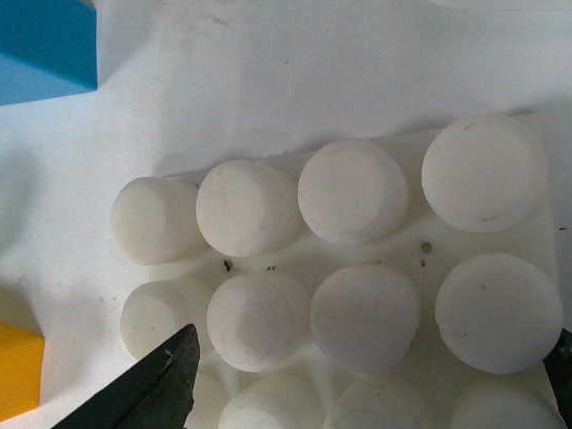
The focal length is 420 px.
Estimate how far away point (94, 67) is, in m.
0.159
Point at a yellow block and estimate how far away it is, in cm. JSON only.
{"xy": [19, 349], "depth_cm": 16.7}
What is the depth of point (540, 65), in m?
0.102
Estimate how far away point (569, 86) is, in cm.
10.0
